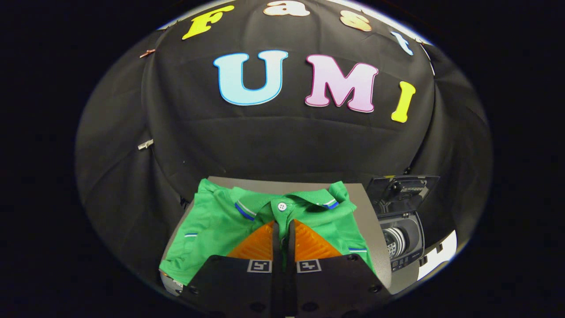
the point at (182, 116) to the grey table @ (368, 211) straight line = 0.877 m
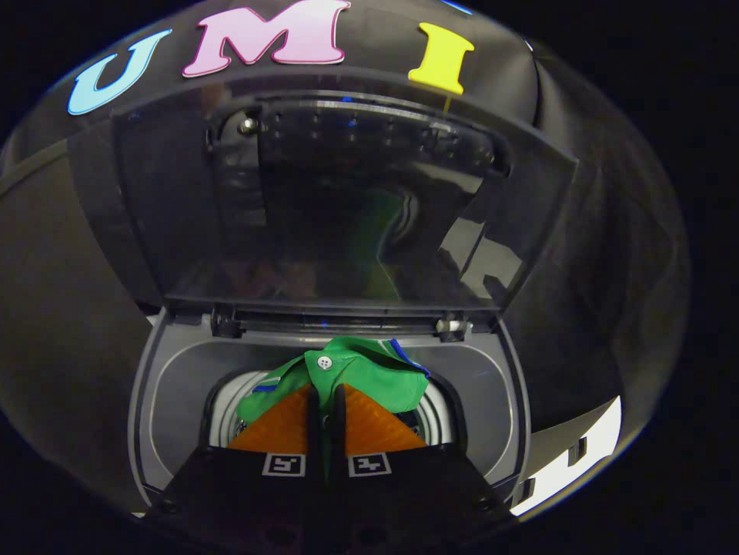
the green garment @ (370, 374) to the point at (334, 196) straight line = 0.140 m
